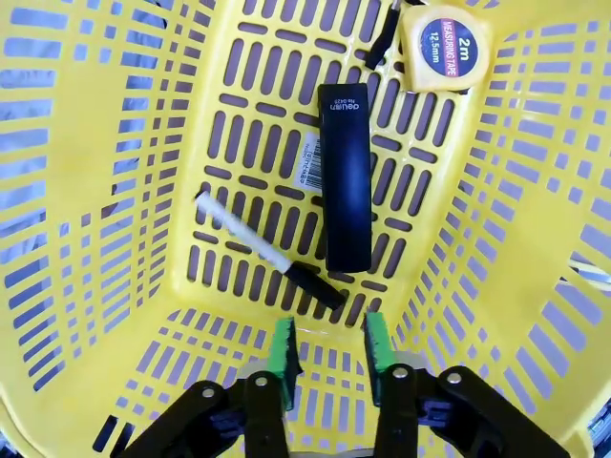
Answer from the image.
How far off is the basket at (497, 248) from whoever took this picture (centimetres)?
16.4

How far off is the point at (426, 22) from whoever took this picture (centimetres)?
17.9

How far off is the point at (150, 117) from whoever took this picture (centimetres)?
18.0

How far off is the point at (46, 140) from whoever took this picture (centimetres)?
11.1

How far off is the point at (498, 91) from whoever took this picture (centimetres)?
18.2

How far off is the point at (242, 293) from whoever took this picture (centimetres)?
28.0

